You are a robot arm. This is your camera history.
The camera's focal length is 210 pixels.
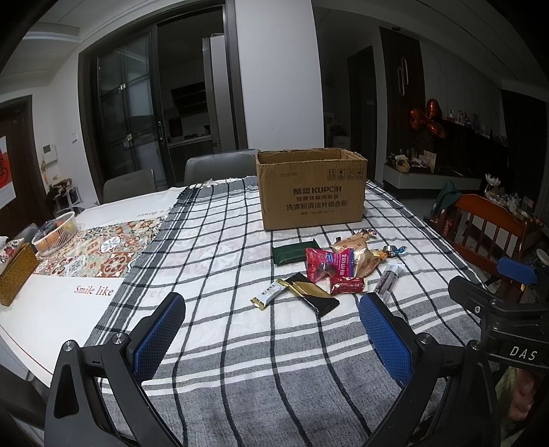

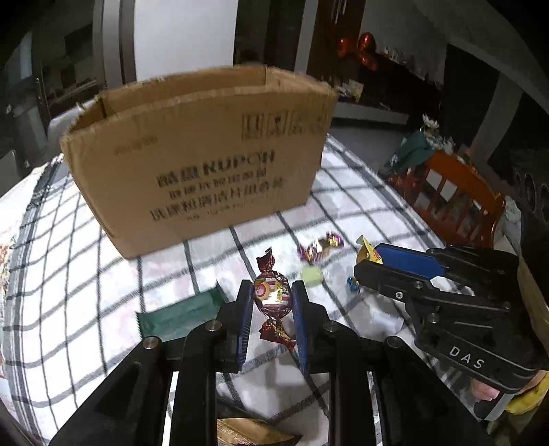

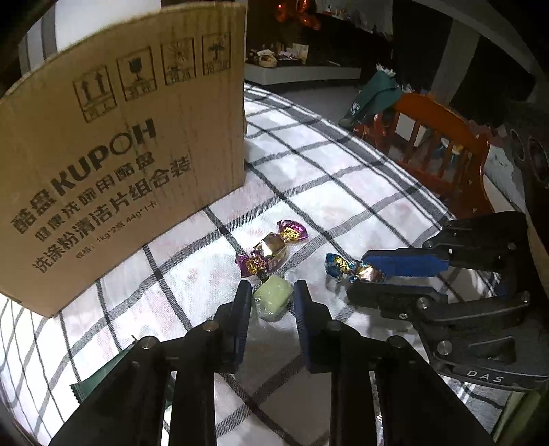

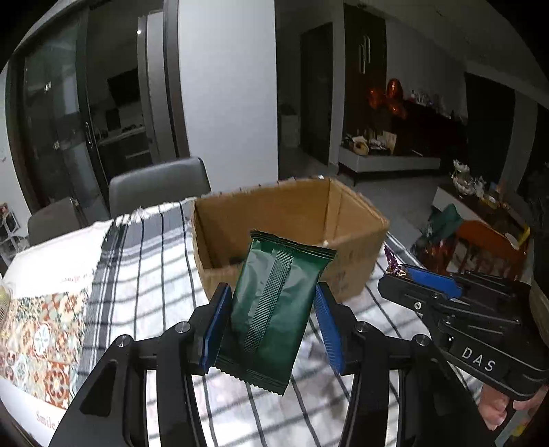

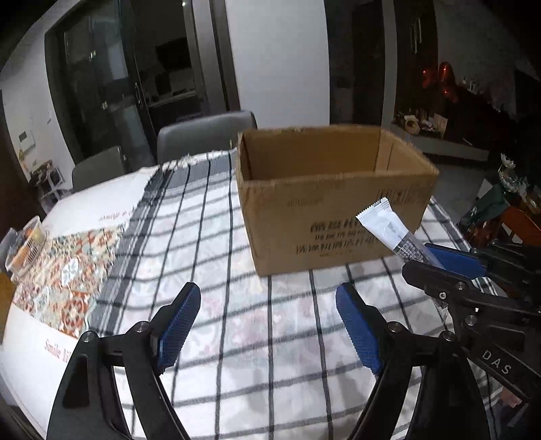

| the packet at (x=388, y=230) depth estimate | 12.7 centimeters |
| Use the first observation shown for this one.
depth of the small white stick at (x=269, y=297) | 29.6 centimeters |
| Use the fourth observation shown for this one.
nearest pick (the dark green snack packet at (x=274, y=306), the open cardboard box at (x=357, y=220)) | The dark green snack packet |
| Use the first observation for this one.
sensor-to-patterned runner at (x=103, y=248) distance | 47.1 centimeters |
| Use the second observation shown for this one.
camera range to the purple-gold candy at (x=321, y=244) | 21.4 centimeters |
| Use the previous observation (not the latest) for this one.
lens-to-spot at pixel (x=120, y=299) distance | 32.0 centimeters |
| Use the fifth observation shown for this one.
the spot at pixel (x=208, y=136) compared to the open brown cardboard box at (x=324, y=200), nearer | The open brown cardboard box at (x=324, y=200) |
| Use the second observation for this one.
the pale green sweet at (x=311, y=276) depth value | 19.9 centimeters |
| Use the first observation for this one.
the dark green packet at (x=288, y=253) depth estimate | 38.0 centimeters |
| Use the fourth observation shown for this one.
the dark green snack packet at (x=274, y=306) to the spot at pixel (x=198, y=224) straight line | 20.3 centimeters |
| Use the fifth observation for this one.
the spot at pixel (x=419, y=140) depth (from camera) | 164.1 centimeters |
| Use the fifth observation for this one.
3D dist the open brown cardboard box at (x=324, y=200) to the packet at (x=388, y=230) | 7.5 centimeters |
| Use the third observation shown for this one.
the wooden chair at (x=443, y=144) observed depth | 34.0 centimeters |
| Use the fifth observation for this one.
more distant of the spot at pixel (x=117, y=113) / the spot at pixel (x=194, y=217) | The spot at pixel (x=117, y=113) |
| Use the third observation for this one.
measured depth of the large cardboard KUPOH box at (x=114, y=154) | 8.0 centimeters |
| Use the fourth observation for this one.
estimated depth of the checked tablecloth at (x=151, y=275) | 37.2 centimeters |
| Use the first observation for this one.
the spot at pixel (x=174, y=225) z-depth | 53.8 centimeters |
